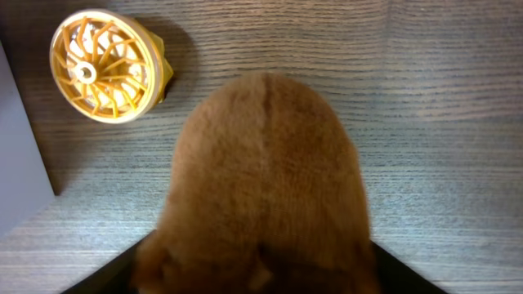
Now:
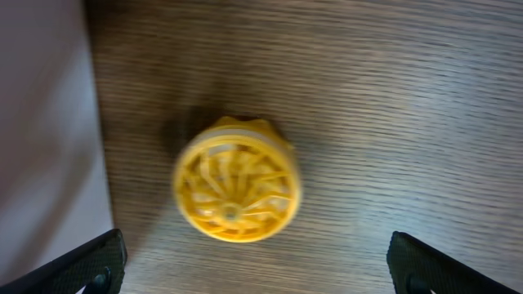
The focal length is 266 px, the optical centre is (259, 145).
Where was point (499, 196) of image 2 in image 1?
[362, 60]
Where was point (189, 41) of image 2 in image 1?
out of view
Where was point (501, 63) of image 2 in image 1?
out of view
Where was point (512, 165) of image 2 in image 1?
[361, 26]
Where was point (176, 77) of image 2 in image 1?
out of view
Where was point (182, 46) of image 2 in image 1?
out of view
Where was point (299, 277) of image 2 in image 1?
hidden
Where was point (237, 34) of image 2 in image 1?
out of view
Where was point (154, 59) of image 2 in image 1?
out of view
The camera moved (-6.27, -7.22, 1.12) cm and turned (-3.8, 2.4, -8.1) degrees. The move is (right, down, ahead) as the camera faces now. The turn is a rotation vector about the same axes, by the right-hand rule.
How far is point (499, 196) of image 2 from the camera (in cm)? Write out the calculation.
Match in image 1: (362, 60)
Lens distortion: small
Without the rotation = (362, 60) rotated by (3.8, -2.4, 8.1) degrees = (364, 57)
Parallax in y = 57 − 196 = -139 px
Pixels from centre = 57 − 145 = -88 px
Depth = (focal length × move down − pixels from centre × move ahead) / parallax = (266 × (-7.22) − (-88) × 1.12) / (-139) = (-1920.52 − (-98.56)) / (-139) = -1821.96 / (-139) = 13.1 cm
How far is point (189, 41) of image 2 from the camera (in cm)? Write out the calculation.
Match in image 1: out of view, so can't triangulate
Depth ≈ 10.7 cm
